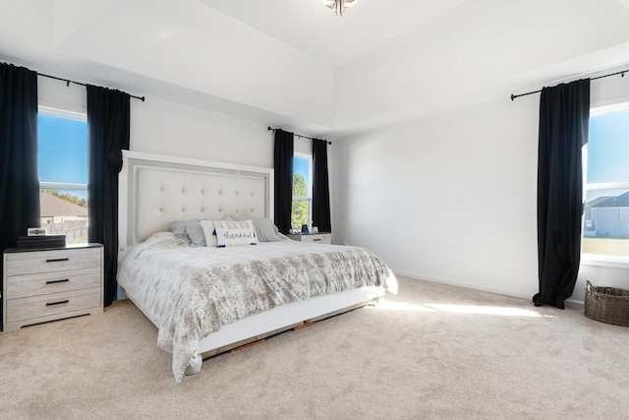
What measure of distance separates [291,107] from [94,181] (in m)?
2.49

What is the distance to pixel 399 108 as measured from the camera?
4.04m

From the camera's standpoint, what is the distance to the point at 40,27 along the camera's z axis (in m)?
2.55

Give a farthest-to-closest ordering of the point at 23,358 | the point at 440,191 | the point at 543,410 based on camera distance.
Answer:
1. the point at 440,191
2. the point at 23,358
3. the point at 543,410

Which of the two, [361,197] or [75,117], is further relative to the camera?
[361,197]

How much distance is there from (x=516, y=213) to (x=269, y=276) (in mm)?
3008

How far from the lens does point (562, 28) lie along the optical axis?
2744 mm

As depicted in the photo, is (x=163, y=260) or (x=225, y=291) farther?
(x=163, y=260)

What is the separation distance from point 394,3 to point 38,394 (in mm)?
4273

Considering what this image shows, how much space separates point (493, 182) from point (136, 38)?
165 inches

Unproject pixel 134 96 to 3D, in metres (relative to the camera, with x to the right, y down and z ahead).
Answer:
(-2.05, -1.28, 3.47)

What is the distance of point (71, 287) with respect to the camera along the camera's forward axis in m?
2.73

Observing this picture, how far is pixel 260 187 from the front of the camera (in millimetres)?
4535

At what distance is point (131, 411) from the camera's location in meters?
1.50

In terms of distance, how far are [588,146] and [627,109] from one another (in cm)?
46

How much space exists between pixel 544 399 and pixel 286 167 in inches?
157

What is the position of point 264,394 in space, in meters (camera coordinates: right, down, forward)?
(-0.27, 1.00, 1.65)

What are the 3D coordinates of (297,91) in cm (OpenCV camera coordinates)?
(-24, -165, 428)

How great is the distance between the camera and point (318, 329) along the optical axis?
8.44 feet

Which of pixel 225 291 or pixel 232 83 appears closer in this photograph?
pixel 225 291

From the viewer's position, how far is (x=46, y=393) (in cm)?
163

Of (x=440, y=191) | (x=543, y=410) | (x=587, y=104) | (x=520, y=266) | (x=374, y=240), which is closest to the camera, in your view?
(x=543, y=410)

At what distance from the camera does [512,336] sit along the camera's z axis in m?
2.41
